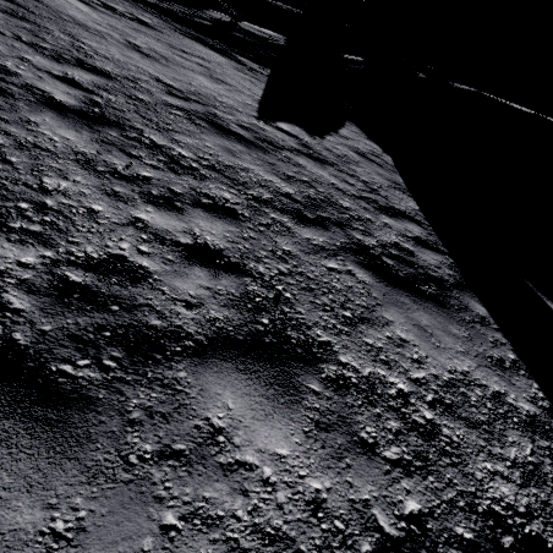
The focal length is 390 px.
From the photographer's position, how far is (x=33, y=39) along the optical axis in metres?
6.98

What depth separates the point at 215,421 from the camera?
2353 mm

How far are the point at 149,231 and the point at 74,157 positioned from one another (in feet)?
4.52

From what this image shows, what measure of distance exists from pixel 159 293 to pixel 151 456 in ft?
4.39

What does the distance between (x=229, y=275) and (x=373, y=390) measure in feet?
5.30

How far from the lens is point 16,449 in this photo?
189cm

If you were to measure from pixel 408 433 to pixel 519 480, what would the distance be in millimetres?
995

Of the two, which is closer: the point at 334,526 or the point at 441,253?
the point at 334,526

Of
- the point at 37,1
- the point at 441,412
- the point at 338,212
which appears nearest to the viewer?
the point at 441,412

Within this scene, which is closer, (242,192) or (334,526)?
(334,526)

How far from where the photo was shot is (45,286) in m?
2.76

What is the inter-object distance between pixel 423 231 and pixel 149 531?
6.41 metres

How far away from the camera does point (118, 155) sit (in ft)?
15.5

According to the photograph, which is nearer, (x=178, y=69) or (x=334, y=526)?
(x=334, y=526)

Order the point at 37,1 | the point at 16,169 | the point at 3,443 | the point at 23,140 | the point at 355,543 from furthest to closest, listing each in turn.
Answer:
the point at 37,1
the point at 23,140
the point at 16,169
the point at 355,543
the point at 3,443

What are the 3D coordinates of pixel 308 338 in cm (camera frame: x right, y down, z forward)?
(29, 53, 330)

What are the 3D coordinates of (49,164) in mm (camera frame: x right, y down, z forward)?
(-2141, -1061, 4035)

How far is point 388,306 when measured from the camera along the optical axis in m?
4.25

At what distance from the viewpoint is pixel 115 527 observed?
1759 mm

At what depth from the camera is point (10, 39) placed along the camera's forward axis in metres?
6.53

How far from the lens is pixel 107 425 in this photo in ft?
6.97

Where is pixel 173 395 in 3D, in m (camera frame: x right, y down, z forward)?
(-0.61, 0.72, 2.40)

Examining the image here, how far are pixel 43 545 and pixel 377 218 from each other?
19.4 feet
